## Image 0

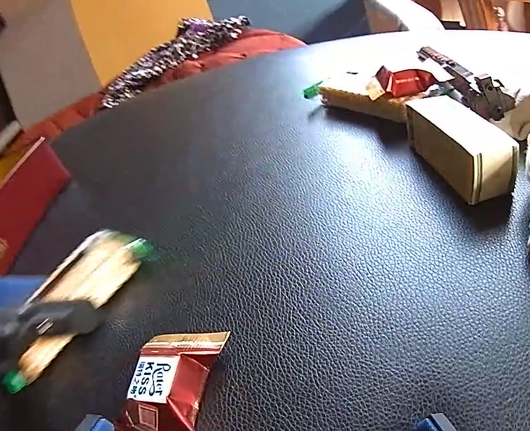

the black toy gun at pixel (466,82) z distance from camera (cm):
22
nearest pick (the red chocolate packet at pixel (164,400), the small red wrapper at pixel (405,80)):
red chocolate packet
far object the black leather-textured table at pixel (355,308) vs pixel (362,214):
pixel (362,214)
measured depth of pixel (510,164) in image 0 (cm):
16
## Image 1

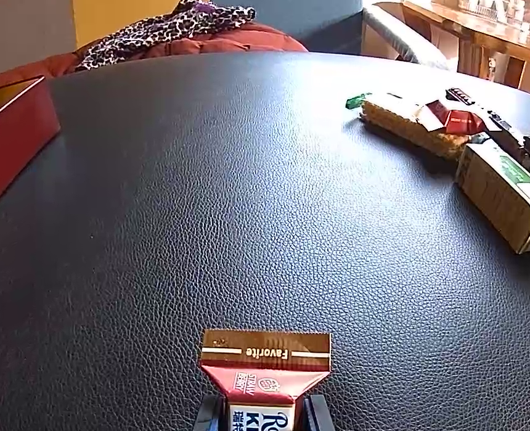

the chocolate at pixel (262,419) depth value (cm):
9
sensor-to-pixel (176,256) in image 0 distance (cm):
21
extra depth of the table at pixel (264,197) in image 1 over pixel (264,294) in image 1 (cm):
5
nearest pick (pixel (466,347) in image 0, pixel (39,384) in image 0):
pixel (466,347) in image 0
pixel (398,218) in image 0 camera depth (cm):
18
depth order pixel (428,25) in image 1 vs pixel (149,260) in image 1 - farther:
pixel (428,25) in image 1
